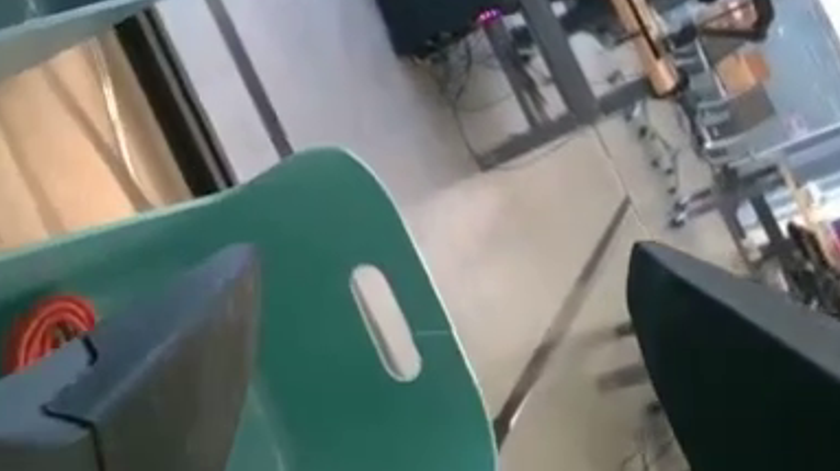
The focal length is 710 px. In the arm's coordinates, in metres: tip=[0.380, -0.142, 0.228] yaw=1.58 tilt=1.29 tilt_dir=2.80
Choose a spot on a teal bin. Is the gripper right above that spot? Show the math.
Teal bin: pixel (362, 461)
Where the gripper would land: left of the picture
Gap right in the picture ≈ 0.196 m
Gap up in the picture ≈ 0.071 m
Picture right, in the arm's axes = (cos(yaw), sin(yaw)) = (cos(1.58), sin(1.58)) = (-0.009, 1.000)
Picture up, in the arm's axes = (-sin(yaw), cos(yaw)) = (-1.000, -0.009)
Move = gap right × picture right + gap up × picture up = 0.196 × (-0.009, 1.000) + 0.071 × (-1.000, -0.009) = (-0.073, 0.195) m
Target = tip + move = (0.380, -0.142) + (-0.073, 0.195) = (0.307, 0.053) m
Distance to move = √((-0.073)² + 0.195²) = 0.208 m
Lined up (within 0.02 m)? 0.208 ≥ 0.02, so no
